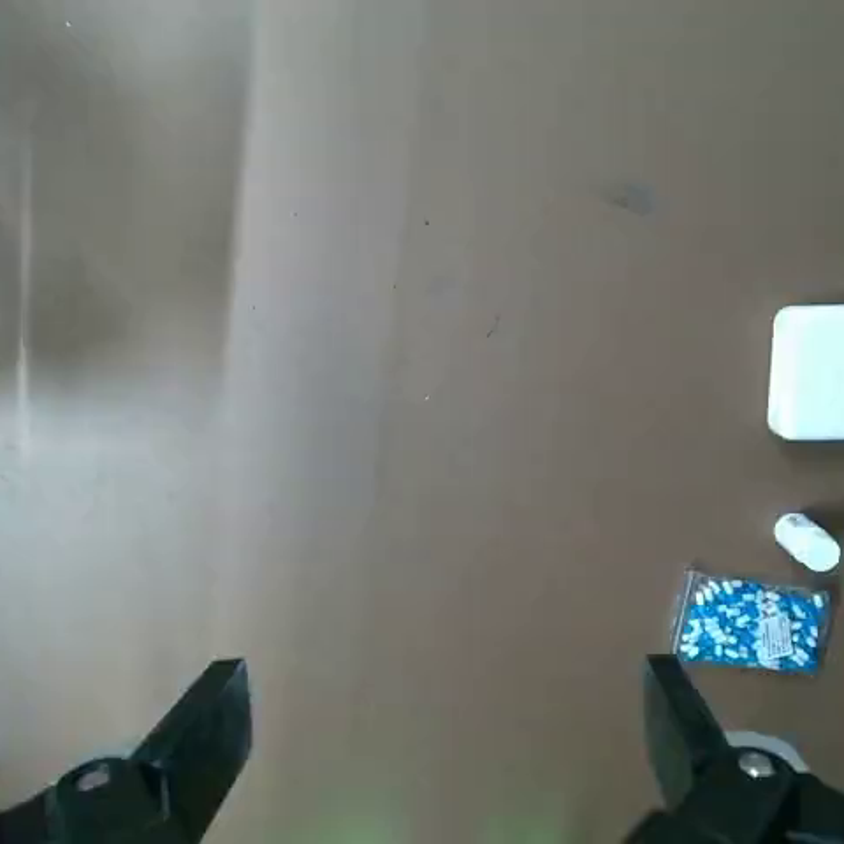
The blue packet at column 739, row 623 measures 3.2 in across.
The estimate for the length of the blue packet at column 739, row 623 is 5.3 in.
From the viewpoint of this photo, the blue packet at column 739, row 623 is 24.0 in away.
